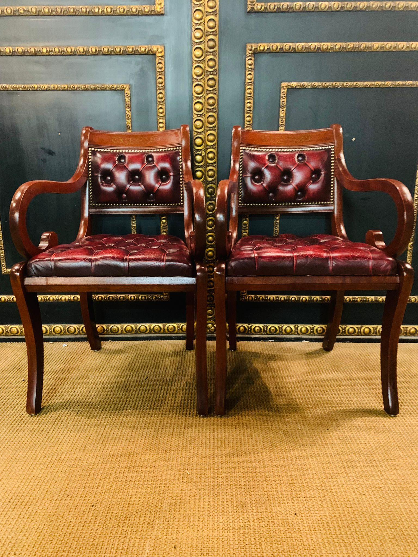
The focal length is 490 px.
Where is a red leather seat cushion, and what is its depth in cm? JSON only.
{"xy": [307, 257], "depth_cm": 138.5}
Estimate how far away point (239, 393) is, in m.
1.617
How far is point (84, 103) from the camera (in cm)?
189.5
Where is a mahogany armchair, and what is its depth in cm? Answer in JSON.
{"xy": [117, 257], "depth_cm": 139.8}
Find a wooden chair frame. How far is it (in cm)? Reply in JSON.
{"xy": [110, 283], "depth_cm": 140.7}
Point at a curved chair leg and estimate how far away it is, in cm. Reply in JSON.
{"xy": [30, 336], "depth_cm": 149.0}
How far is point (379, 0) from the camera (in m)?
1.790
